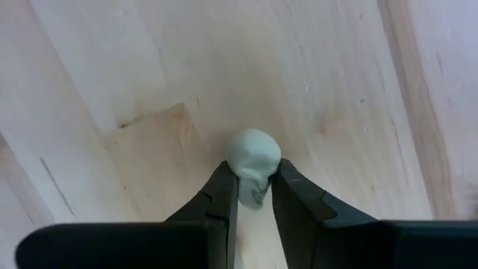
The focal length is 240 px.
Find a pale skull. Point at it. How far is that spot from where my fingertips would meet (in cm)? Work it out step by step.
Where the fingertips would meet: pixel (260, 174), depth ≈ 10.9 cm
Pale skull: pixel (254, 166), depth ≈ 10.1 cm
Forward = object depth − fingertip depth = 10.1 − 10.9 = -0.8 cm
Right of the fingertips ≈ -0.3 cm
Down from the fingertips ≈ -0.5 cm
Total distance = √(forward² + right² + down²) = √((-0.8)² + (-0.3)² + (-0.5)²) = 1.0 cm
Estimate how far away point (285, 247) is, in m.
0.087
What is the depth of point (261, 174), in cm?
10.1
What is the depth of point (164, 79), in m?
0.105
